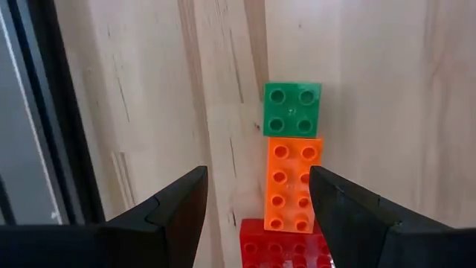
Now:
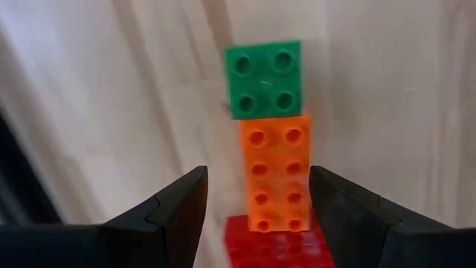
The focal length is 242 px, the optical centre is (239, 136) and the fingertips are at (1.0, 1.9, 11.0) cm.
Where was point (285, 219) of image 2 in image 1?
[295, 221]
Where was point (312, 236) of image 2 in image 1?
[315, 238]
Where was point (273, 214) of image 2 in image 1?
[285, 215]
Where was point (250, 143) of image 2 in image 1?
[274, 155]
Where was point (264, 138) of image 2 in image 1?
[286, 152]
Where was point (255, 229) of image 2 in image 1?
[269, 227]
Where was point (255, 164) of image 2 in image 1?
[276, 172]
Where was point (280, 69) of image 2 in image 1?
[304, 102]
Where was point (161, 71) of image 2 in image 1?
[209, 92]
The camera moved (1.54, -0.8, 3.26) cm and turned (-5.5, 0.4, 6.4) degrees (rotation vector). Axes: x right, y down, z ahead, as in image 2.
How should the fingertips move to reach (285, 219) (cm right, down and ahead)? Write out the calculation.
In image 1: (295, 221)
Lens distortion: small
Corrected for the turn = (295, 221) rotated by (5.5, -0.4, -6.4) degrees = (299, 189)
Disparity in y = 189 − 219 = -30 px
Pixels from centre = 189 − 136 = 53 px
Depth = (focal length × move down − pixels from centre × move ahead) ÷ disparity = (242 × (-0.8) − 53 × 3.26) ÷ (-30) = (-193.6 − 172.78) ÷ (-30) = -366.38 ÷ (-30) = 12.2 cm
Right of the camera = (x − centre x) × depth ÷ focal length = (285 − 239) × 12.2 ÷ 242 = 2.3 cm
Down from the camera = (y − centre y) × depth ÷ focal length = (219 − 136) × 12.2 ÷ 242 = 4.2 cm
Offset = (right, down, depth) − fingertips = (2.3, 4.2, 12.2) − (1.0, 1.9, 11.0) = (1.3, 2.3, 1.2) cm
If I closed now, would that point be between the fingertips? no
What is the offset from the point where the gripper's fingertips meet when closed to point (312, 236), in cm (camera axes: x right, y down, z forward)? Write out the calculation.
In image 1: (315, 238)
Lens distortion: small
Corrected for the turn = (315, 238) rotated by (5.5, -0.4, -6.4) degrees = (320, 203)
Disparity in y = 203 − 236 = -33 px
Pixels from centre = 203 − 136 = 67 px
Depth = (focal length × move down − pixels from centre × move ahead) ÷ disparity = (242 × (-0.8) − 67 × 3.26) ÷ (-33) = (-193.6 − 218.42) ÷ (-33) = -412.02 ÷ (-33) = 12.5 cm
Right of the camera = (x − centre x) × depth ÷ focal length = (312 − 239) × 12.5 ÷ 242 = 3.8 cm
Down from the camera = (y − centre y) × depth ÷ focal length = (236 − 136) × 12.5 ÷ 242 = 5.2 cm
Offset = (right, down, depth) − fingertips = (3.8, 5.2, 12.5) − (1.0, 1.9, 11.0) = (2.8, 3.3, 1.5) cm
If I closed now, would that point be between the fingertips? no
